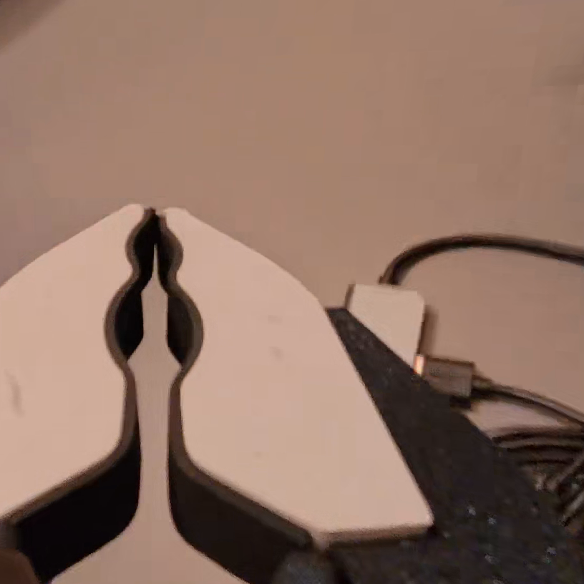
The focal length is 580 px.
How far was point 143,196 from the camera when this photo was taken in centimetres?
27.9

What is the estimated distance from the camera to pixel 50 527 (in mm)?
63

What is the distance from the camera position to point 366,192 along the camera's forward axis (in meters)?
0.251

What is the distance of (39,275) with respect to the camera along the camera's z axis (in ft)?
0.309

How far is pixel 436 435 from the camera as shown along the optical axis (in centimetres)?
8.1

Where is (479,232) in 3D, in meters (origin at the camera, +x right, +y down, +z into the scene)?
(0.064, -0.023, 0.233)

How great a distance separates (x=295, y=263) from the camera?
0.245 meters

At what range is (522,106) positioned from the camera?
0.824ft

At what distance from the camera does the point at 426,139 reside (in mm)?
255

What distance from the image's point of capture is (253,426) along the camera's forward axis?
0.250 feet
